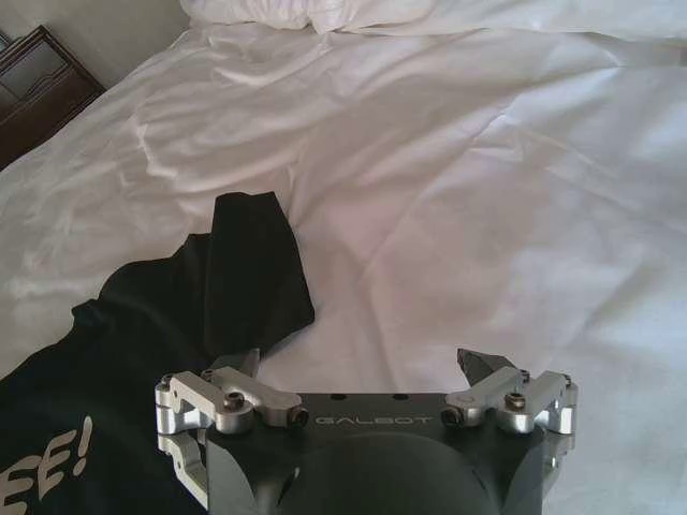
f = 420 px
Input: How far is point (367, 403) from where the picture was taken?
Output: 13.1 cm
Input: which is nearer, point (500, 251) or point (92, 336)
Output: Point (500, 251)
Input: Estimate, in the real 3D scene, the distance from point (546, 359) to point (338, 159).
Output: 26.3 cm
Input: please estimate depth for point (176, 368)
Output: 36.1 cm
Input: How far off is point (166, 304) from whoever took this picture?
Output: 42.1 cm
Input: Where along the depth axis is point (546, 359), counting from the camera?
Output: 21.9 cm
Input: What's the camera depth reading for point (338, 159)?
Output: 40.6 cm
